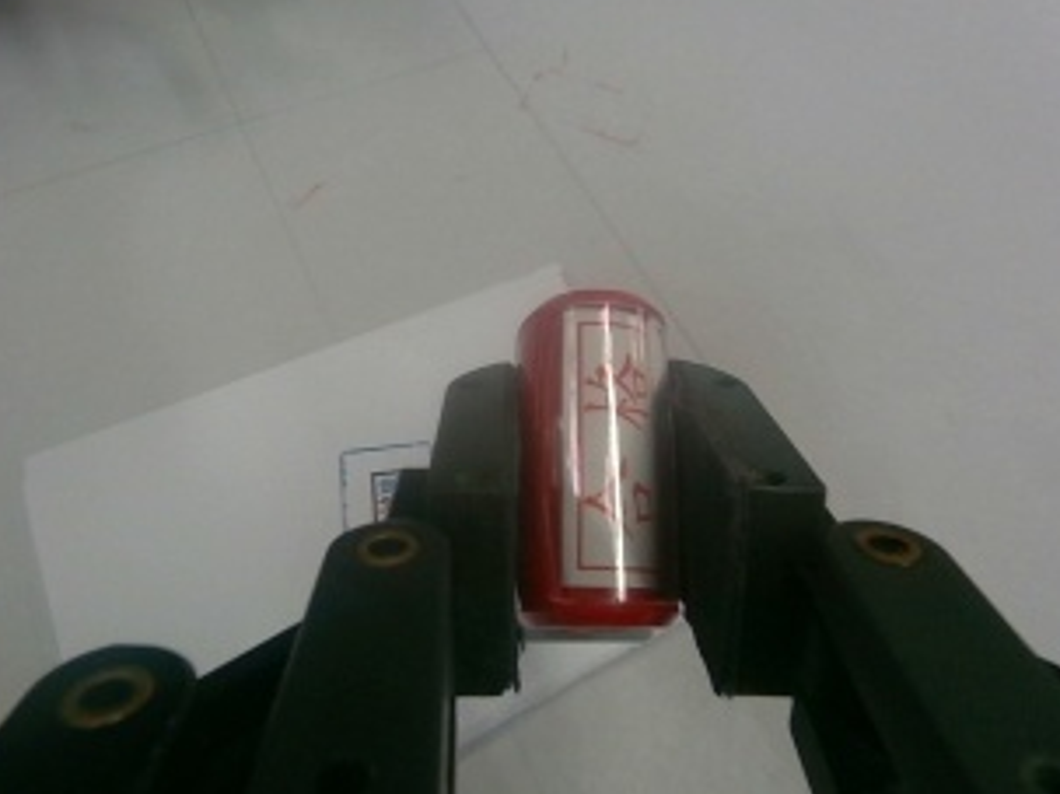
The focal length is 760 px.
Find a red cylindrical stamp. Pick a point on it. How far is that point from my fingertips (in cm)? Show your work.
Where the fingertips would meet: at (583, 428), depth ~ 11.2 cm
Red cylindrical stamp: at (592, 487), depth ~ 8.9 cm
Forward = object depth - fingertip depth = 8.9 - 11.2 = -2.3 cm
Right of the fingertips ~ -0.1 cm
Down from the fingertips ~ 0.6 cm
Straight-line distance = sqrt(forward**2 + right**2 + down**2) = sqrt((-2.3)**2 + (-0.1)**2 + 0.6**2) = 2.4 cm
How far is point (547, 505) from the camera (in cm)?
8.9
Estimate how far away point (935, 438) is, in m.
0.207
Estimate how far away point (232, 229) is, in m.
0.233
